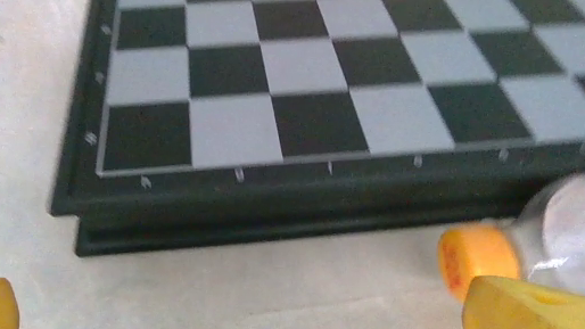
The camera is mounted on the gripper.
**Should a hand pushing the orange cap @ x=481, y=255 toward the gripper rest on its left side, camera's view?**
No.

**Which edge of the orange cap @ x=481, y=255, right or left as the camera sees it, should a person grab to hold it at the end nearest the gripper?**
Left.

